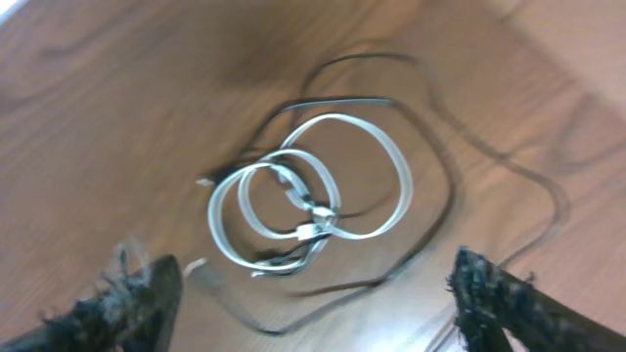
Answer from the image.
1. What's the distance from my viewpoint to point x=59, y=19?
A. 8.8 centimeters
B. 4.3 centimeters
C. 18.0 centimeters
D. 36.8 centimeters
D. 36.8 centimeters
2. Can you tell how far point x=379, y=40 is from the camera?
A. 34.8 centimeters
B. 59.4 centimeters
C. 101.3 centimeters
A. 34.8 centimeters
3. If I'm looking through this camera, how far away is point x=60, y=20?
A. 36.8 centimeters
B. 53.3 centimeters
A. 36.8 centimeters
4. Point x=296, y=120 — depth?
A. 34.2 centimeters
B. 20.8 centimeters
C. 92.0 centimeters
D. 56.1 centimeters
A. 34.2 centimeters
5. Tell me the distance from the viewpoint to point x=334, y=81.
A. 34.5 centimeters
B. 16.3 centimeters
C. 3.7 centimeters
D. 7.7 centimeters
A. 34.5 centimeters
